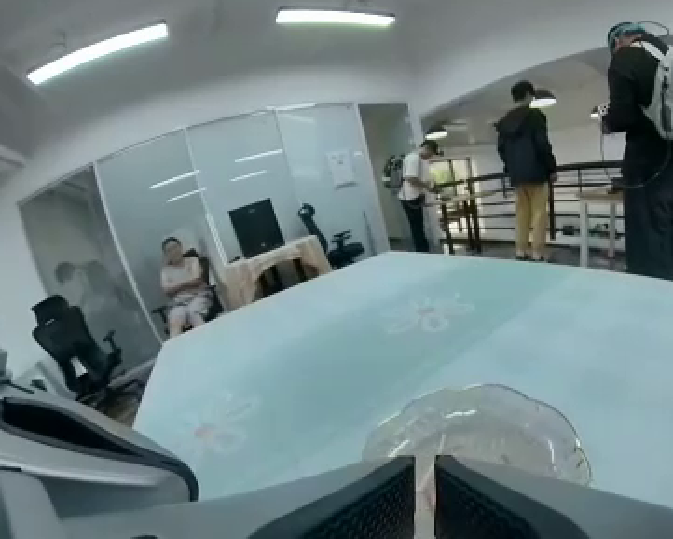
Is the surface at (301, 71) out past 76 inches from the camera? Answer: yes
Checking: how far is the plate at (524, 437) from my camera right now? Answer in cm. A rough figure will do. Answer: 14 centimetres
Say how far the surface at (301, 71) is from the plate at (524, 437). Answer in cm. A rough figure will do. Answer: 406 centimetres
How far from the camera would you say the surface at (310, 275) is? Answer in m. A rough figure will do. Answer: 2.95 metres
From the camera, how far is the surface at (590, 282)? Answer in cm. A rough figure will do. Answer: 33 centimetres
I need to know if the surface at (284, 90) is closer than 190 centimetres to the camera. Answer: no
